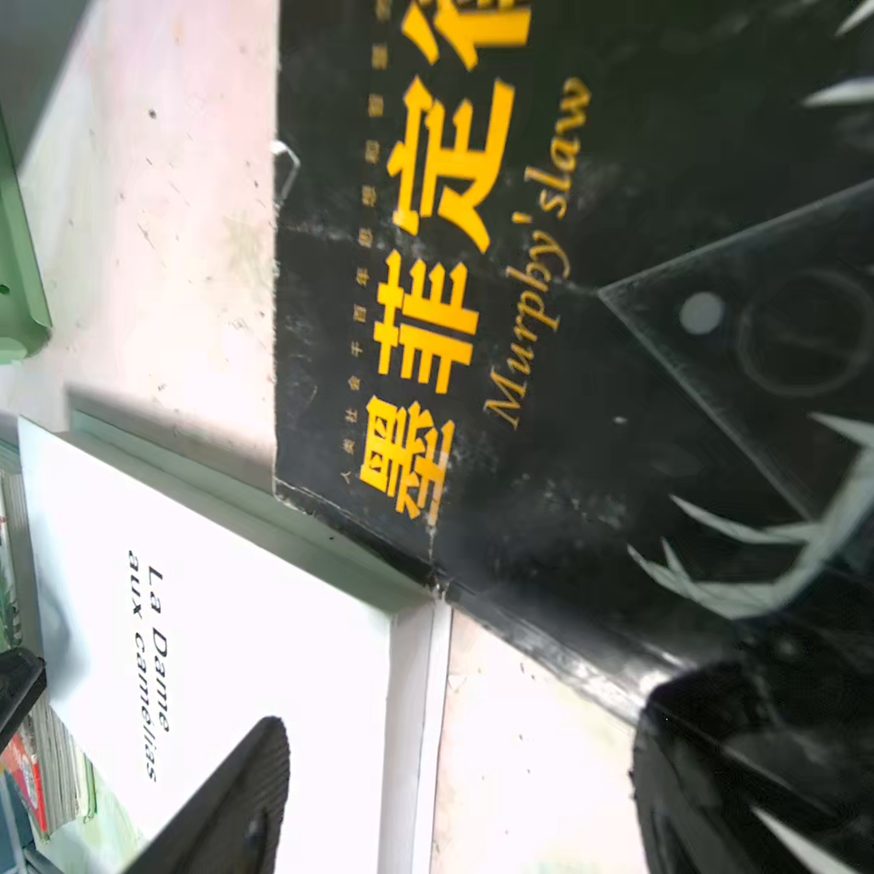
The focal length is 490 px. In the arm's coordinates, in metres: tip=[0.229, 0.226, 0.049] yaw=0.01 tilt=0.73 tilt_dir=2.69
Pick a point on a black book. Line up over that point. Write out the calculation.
Black book: at (687, 264)
Going straight down, the gripper lands at: (540, 652)
Error right in the image ≈ 0.033 m
Error up in the image ≈ 0.081 m
Image right, in the arm's axes = (cos(yaw), sin(yaw)) = (cos(0.01), sin(0.01)) = (1.000, 0.010)
Image up, in the arm's axes = (-sin(yaw), cos(yaw)) = (-0.010, 1.000)
Move = error right × image right + error up × image up = 0.033 × (1.000, 0.010) + 0.081 × (-0.010, 1.000) = (0.032, 0.081) m
Goal = tip + move = (0.229, 0.226) + (0.032, 0.081) = (0.261, 0.307) m
Distance to move = √(0.032² + 0.081²) = 0.087 m
Lined up already (within 0.02 m)? 0.087 ≥ 0.02, so no
